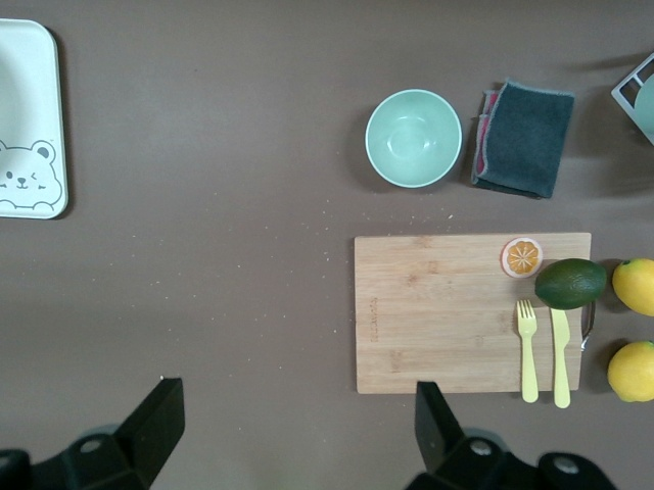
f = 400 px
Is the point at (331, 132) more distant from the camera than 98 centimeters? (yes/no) no
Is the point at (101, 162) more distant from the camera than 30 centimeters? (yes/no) yes
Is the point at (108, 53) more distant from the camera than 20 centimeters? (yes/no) yes
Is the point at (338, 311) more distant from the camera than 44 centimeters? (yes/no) yes
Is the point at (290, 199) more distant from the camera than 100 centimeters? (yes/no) no
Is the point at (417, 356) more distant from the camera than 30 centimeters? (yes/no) yes
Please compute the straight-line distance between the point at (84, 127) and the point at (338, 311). 45.1 centimeters or so.
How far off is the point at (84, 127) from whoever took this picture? Approximately 55.7 centimeters.
